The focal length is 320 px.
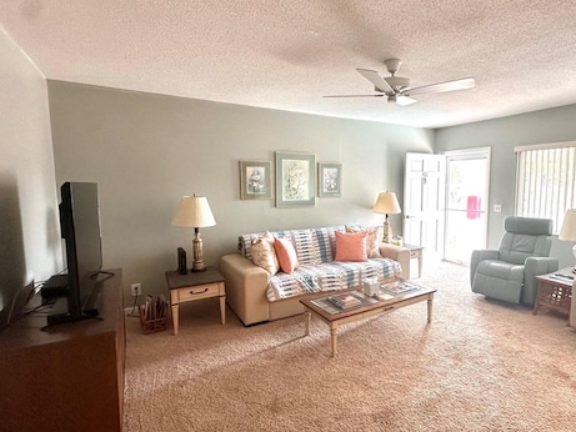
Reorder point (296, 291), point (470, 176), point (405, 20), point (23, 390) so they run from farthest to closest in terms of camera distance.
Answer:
1. point (470, 176)
2. point (296, 291)
3. point (405, 20)
4. point (23, 390)

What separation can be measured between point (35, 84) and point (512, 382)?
442 centimetres

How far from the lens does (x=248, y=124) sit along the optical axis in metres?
4.12

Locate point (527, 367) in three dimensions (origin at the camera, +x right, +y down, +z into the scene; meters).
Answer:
(1.86, 1.18, 2.23)

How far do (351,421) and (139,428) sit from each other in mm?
1245

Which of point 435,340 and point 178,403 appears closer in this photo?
point 178,403

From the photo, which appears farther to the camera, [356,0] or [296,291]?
[296,291]

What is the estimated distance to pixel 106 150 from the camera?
358 cm

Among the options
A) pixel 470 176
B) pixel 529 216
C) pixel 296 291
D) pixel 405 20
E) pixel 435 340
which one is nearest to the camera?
pixel 405 20

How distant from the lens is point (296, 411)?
202 cm

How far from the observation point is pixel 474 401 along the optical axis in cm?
193

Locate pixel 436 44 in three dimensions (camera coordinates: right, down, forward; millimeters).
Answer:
(1064, -1221, 2142)

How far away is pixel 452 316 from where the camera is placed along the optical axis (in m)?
3.22

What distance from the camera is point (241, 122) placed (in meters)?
4.09

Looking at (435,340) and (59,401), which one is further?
(435,340)

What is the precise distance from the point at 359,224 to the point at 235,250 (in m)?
1.97

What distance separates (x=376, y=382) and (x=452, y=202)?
4.33 m

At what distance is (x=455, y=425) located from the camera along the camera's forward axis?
176cm

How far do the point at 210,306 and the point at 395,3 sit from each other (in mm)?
3525

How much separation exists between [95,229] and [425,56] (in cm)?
271

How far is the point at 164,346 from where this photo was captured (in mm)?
3010

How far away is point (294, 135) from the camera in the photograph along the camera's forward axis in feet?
14.4

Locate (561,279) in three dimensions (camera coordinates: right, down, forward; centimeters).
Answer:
(286, 66, 296)
